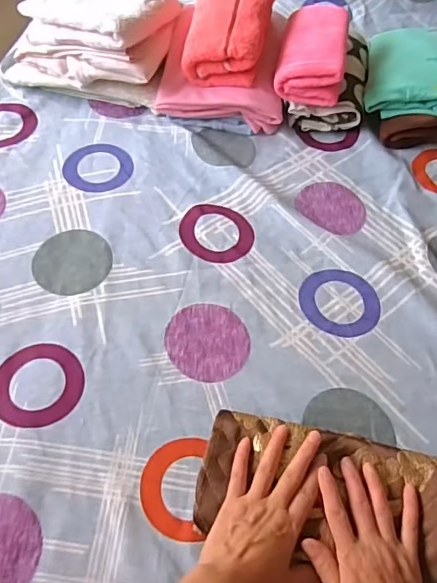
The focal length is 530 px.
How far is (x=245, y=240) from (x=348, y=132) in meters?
0.248

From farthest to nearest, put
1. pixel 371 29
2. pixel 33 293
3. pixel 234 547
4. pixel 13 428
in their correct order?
pixel 371 29, pixel 33 293, pixel 13 428, pixel 234 547

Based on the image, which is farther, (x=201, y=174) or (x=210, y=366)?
(x=201, y=174)

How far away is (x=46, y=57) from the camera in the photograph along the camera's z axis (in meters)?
0.744

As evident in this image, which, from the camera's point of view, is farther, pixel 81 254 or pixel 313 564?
pixel 81 254

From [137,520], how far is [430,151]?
603 mm

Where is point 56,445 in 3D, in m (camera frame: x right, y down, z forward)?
(-0.159, 0.150, 0.553)

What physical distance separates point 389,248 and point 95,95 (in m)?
0.477

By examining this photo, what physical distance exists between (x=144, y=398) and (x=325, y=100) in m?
0.455

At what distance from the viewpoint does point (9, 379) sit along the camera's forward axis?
58.8cm

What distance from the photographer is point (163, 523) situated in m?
0.518

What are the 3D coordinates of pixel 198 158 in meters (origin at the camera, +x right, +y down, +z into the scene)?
(-0.028, -0.188, 0.734)

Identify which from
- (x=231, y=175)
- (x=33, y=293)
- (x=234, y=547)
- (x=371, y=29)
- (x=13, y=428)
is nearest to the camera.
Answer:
(x=234, y=547)

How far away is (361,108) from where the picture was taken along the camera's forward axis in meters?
0.732

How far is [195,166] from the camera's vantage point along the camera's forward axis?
728 millimetres

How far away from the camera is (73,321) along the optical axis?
2.022ft

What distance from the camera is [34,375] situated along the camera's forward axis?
1.924 feet

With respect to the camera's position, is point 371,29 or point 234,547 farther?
point 371,29

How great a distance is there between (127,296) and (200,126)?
11.51 inches

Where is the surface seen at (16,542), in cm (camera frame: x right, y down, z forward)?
(-17.9, 22.1, 51.0)

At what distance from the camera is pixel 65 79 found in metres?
0.755

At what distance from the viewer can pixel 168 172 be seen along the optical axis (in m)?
0.724

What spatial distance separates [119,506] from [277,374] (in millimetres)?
199
